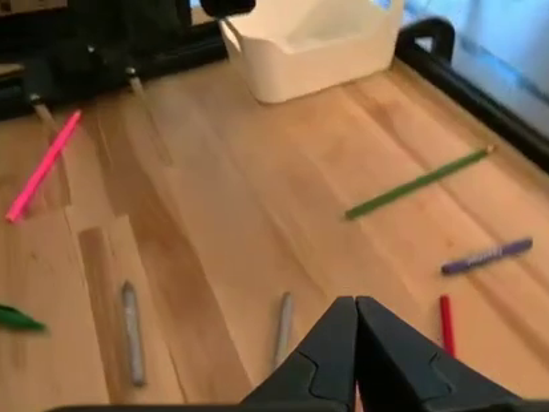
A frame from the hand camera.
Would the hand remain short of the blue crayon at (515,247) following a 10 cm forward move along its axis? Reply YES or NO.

YES

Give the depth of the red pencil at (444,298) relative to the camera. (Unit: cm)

31.7 cm

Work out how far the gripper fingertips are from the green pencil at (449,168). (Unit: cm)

32.8 cm

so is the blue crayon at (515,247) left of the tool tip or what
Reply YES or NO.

NO

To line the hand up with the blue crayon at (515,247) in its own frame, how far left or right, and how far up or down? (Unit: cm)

14.7 cm to the right; 7.2 cm down

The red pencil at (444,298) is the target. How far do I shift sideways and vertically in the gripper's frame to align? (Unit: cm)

8.2 cm to the right; 9.6 cm down

